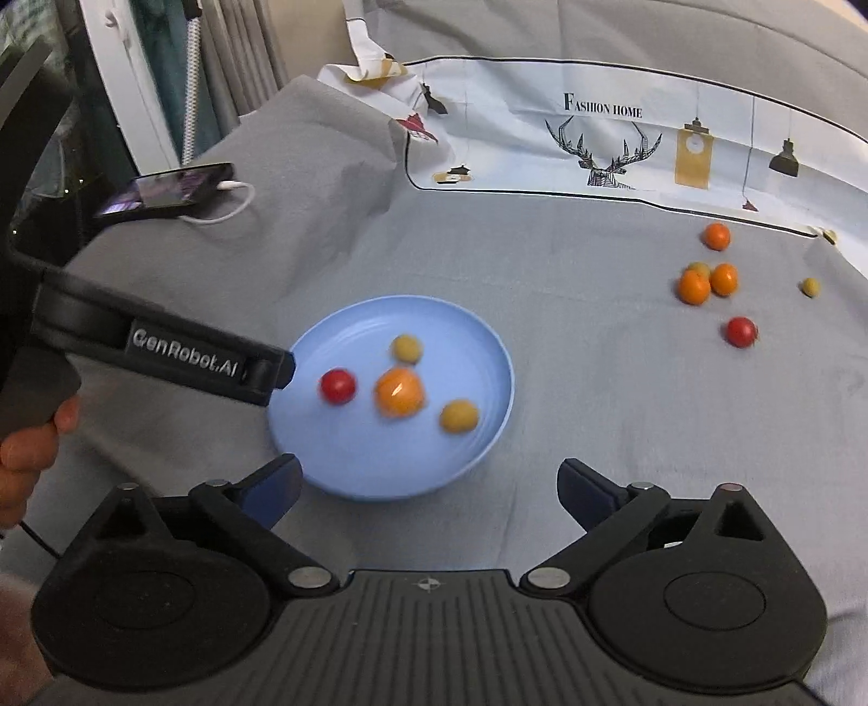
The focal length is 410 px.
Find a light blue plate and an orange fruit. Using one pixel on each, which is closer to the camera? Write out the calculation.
Light blue plate: at (461, 321), depth ≈ 36.4 cm
Orange fruit: at (400, 392), depth ≈ 30.9 cm
Comparison: 30.9 < 36.4
Closer: orange fruit
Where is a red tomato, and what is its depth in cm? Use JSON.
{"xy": [741, 332], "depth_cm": 32.3}
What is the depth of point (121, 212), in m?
0.297
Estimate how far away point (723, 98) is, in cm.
39.3
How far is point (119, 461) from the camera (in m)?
0.227
